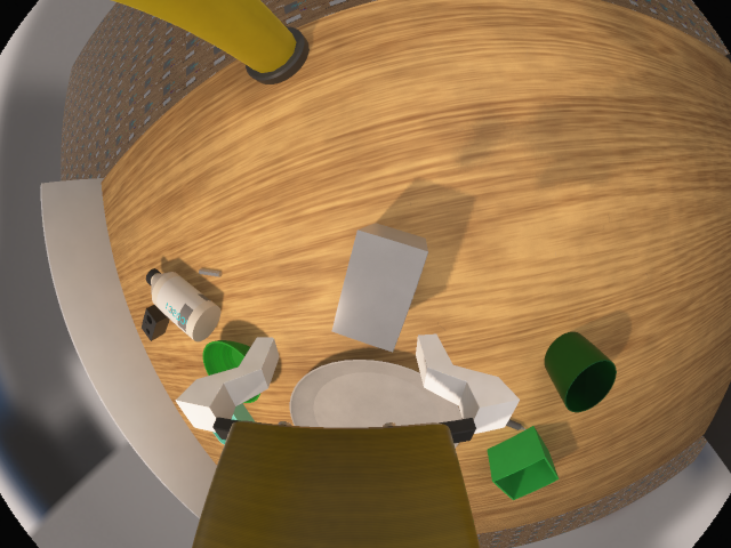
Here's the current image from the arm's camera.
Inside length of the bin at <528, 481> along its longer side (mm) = 100 mm
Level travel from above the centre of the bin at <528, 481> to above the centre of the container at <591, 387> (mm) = 210 mm
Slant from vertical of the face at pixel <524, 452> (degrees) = 0 deg
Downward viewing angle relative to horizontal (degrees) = 71 deg
